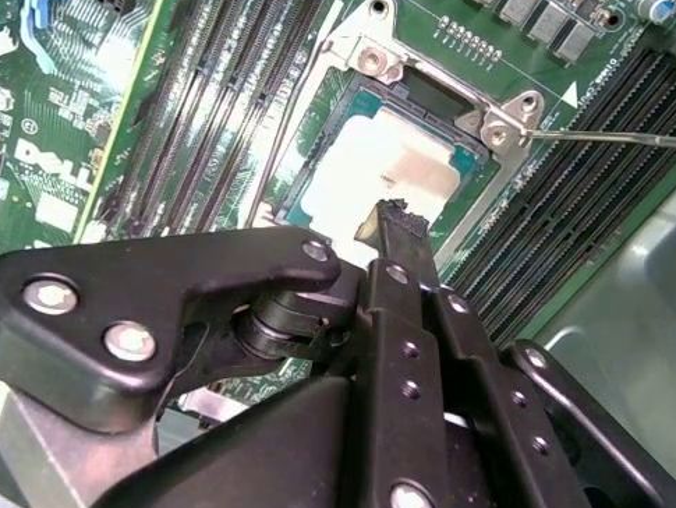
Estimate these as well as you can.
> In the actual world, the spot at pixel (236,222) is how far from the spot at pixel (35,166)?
0.07 meters
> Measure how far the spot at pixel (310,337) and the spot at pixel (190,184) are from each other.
0.10 meters
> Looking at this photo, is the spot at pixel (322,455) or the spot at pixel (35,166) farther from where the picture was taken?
The spot at pixel (35,166)
